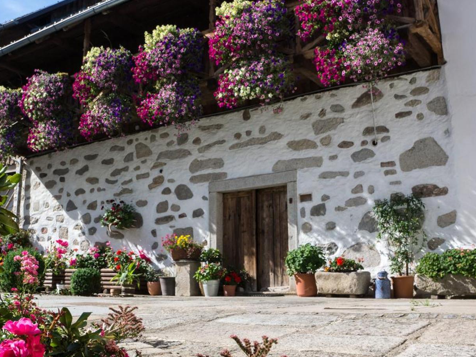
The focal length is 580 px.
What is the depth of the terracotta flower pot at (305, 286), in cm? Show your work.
Edge pixels: (305, 273), (305, 296)
Real size ≈ 25.5 cm
Apparent size = 296 − 273 = 23 px
Distance = focal length × real size ÷ apparent size = 580 × 25.5 ÷ 23 = 643.0 cm
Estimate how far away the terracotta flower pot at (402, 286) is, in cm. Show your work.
Edge pixels: (402, 275), (402, 298)
Real size ≈ 23.0 cm
Apparent size = 298 − 275 = 23 px
Distance = focal length × real size ÷ apparent size = 580 × 23.0 ÷ 23 = 580.0 cm
